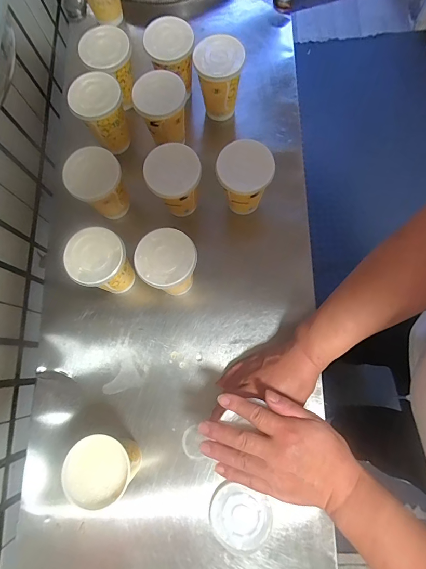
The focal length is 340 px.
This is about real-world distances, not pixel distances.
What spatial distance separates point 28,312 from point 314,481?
516mm

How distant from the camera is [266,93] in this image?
60.7cm

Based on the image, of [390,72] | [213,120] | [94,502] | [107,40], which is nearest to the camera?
[94,502]

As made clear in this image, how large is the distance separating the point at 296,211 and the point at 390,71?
1.40 m

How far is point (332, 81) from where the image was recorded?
1586 millimetres

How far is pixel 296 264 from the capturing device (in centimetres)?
54.1

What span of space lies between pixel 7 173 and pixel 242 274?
405 mm

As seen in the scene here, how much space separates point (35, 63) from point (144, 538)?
79.1 centimetres

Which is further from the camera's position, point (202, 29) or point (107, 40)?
point (202, 29)

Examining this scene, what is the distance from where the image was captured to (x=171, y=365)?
52.6 centimetres

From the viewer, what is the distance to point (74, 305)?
617 mm

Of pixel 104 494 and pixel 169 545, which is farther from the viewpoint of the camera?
pixel 169 545

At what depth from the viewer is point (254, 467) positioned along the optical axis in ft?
1.18

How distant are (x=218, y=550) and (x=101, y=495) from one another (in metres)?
0.18

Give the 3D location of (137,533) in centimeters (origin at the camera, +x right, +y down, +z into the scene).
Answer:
(-10.2, 33.4, 45.9)

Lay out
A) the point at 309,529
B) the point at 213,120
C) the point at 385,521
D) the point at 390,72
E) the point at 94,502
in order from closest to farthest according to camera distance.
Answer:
the point at 385,521, the point at 94,502, the point at 309,529, the point at 213,120, the point at 390,72

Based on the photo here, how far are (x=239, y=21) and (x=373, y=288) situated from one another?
23.03 inches

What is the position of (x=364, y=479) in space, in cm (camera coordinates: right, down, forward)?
(15.2, 19.5, 34.1)

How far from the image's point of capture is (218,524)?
45.1 centimetres

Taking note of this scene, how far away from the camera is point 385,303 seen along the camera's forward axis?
37.8cm

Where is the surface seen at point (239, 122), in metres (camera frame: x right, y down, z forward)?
(0.046, -0.281, 0.592)

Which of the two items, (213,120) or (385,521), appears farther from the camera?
(213,120)

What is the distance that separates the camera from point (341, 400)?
1.06 metres
